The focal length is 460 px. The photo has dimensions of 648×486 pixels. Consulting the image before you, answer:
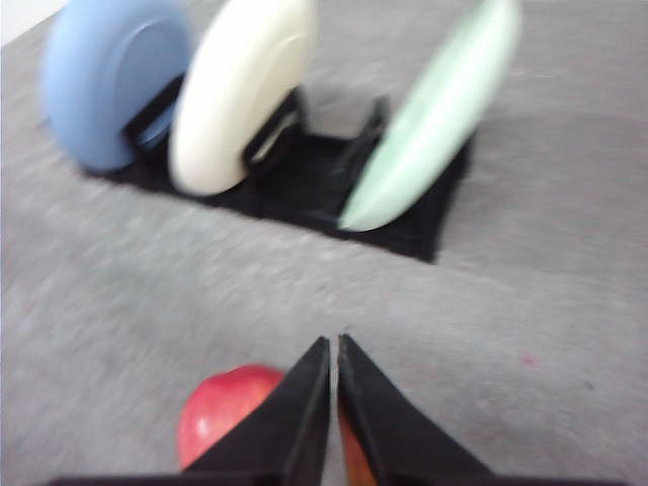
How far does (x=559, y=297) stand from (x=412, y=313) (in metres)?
0.104

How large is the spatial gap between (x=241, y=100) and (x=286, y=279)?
0.154 m

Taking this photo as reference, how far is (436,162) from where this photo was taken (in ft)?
0.846

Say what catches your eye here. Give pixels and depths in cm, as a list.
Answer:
- white plate [238, 91]: 30.6 cm
- pomegranate [221, 410]: 26.7 cm

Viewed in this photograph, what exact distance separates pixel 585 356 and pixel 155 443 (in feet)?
0.987

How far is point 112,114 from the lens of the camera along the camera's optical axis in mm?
379

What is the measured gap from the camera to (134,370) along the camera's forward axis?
0.372m

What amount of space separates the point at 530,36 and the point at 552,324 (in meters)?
0.384

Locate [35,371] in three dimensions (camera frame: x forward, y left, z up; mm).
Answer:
(393, 254, -111)

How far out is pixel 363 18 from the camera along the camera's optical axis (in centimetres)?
66.7

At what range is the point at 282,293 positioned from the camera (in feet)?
1.265

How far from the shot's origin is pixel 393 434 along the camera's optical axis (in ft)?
0.252

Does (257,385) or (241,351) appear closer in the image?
(257,385)

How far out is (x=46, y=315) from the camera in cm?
43.0

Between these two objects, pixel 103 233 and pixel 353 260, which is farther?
pixel 103 233

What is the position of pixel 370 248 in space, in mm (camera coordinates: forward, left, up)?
(395, -32, -6)

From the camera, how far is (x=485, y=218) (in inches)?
15.32

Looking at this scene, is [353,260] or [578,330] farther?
[353,260]
